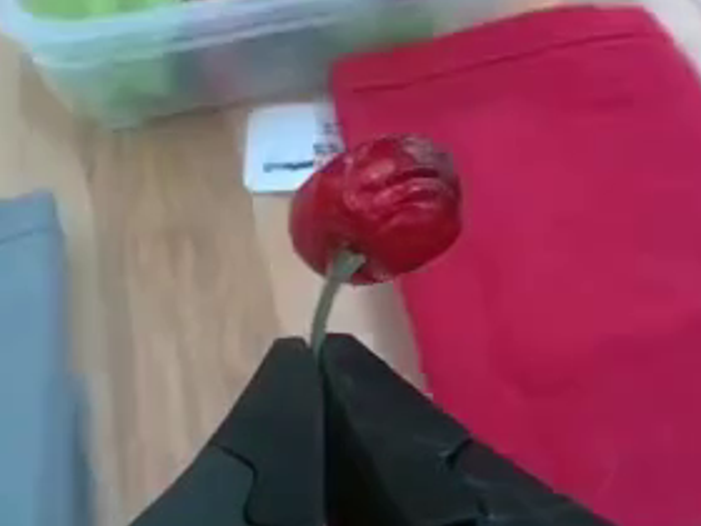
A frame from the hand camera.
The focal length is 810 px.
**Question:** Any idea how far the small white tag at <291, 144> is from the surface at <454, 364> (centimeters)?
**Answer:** approx 8.9 centimeters

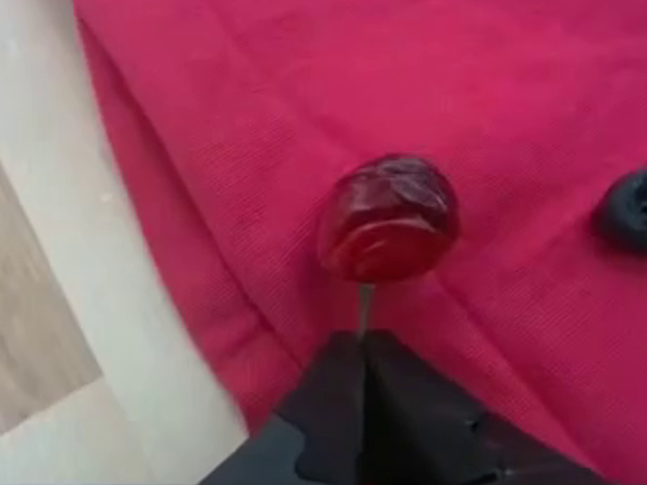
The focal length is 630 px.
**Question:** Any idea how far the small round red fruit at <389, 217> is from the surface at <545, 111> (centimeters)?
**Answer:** approx 4.8 centimeters

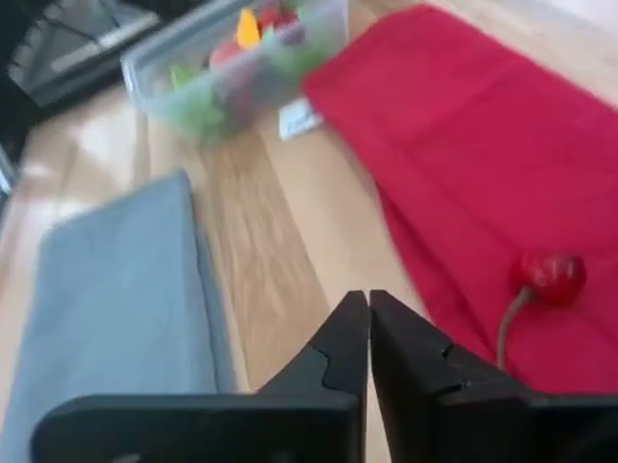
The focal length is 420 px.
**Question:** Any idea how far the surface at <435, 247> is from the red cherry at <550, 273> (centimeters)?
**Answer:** approx 4.8 centimeters

